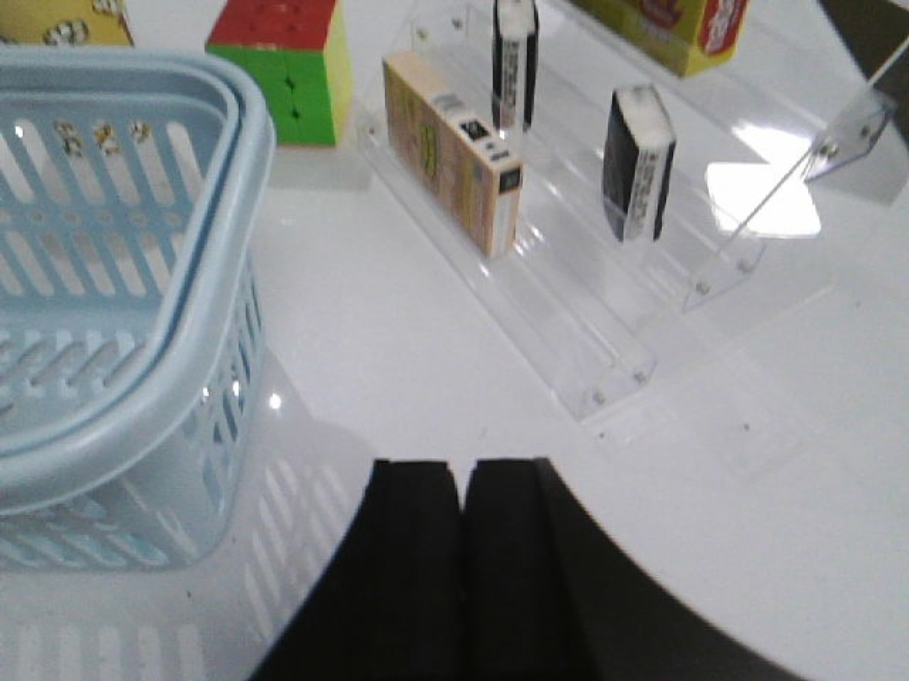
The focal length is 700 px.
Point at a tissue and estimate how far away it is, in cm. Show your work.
Location: (638, 162)
Edge pixels: (628, 239), (648, 85)
Size in the image = √((648 − 628)² + (239 − 85)²) = 155 px
Actual size ≈ 8.5 cm
Depth = focal length × actual size / size in the image = 700 × 8.5 / 155 = 38.4 cm
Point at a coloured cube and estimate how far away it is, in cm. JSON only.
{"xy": [286, 64], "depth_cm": 52.1}
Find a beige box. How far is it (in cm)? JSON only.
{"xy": [452, 149], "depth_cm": 47.1}
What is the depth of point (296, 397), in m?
0.43
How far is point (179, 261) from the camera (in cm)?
25.2
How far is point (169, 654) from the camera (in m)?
0.34
